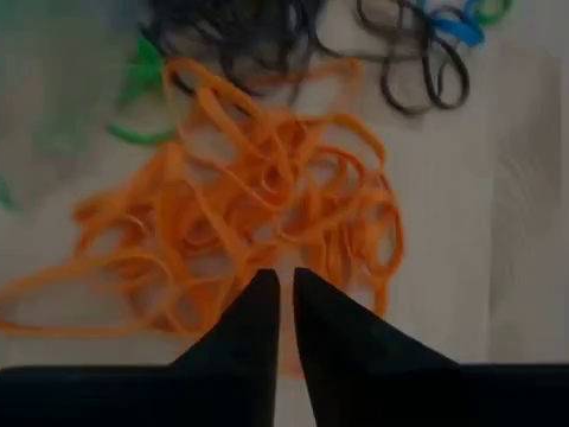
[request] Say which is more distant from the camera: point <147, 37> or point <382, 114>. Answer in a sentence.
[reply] I'd go with point <382, 114>.
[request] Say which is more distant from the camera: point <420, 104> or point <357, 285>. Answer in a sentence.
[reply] I'd go with point <420, 104>.
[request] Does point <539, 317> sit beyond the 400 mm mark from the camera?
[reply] No.
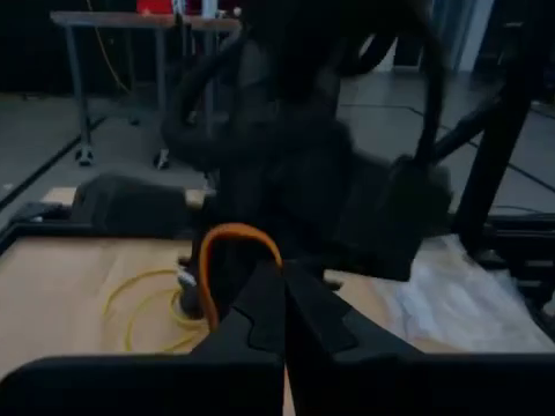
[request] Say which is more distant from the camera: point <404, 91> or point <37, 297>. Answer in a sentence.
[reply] I'd go with point <404, 91>.
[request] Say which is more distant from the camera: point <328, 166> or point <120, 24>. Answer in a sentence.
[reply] I'd go with point <120, 24>.
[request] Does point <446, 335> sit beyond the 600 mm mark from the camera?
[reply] No.
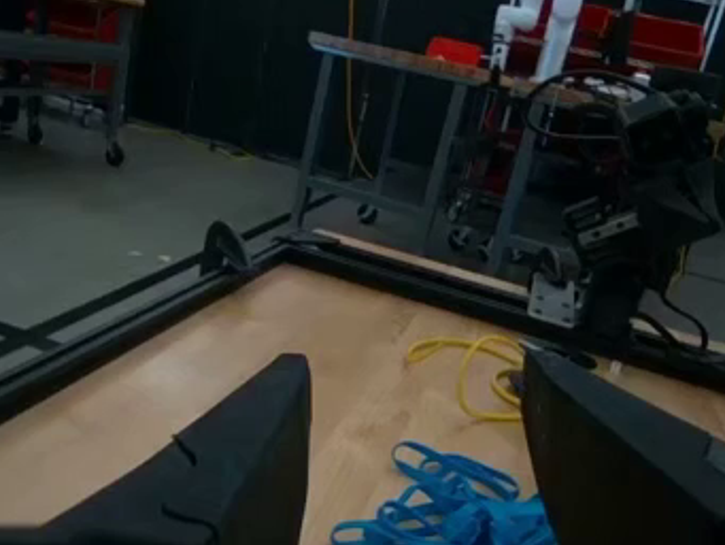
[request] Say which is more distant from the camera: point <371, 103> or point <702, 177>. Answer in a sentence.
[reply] I'd go with point <371, 103>.
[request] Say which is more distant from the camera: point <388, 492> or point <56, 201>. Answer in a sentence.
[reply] I'd go with point <56, 201>.
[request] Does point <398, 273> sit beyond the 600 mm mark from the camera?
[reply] Yes.
